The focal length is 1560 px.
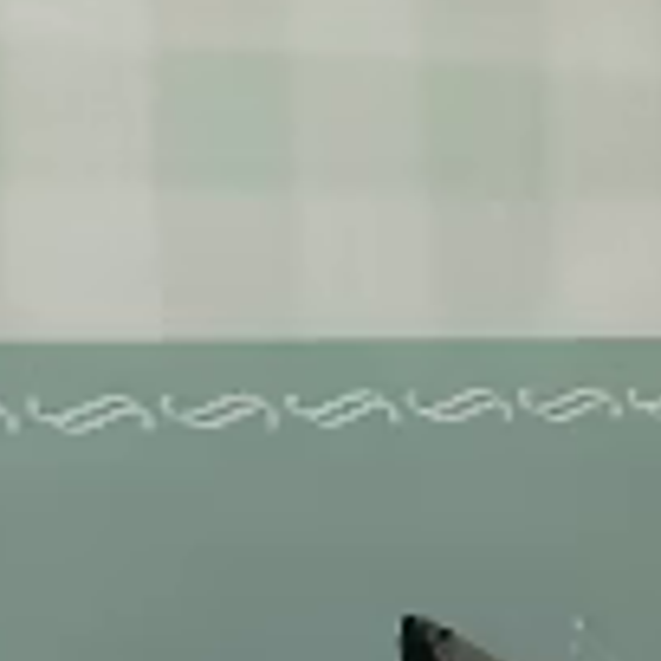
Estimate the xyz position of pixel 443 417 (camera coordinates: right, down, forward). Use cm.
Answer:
(3.2, 2.5, 44.3)

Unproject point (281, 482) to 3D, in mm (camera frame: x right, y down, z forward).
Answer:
(-13, 41, 421)

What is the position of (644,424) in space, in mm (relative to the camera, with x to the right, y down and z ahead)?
(93, 28, 468)

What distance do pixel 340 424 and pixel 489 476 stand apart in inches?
1.88

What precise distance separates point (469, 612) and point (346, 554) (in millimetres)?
41

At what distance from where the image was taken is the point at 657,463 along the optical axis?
46.8 centimetres

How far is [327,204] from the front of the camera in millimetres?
438

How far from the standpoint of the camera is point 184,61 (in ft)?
1.40

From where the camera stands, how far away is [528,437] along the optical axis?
0.45 meters

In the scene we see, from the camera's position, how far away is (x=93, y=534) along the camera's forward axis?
398mm

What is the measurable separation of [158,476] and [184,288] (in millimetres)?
51

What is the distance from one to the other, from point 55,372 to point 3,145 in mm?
61

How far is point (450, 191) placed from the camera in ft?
1.49

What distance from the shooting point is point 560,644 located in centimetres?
44.7

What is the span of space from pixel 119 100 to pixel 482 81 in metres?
0.11

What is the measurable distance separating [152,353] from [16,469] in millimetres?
48

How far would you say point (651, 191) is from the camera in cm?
48.1

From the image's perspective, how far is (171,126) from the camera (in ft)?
1.39
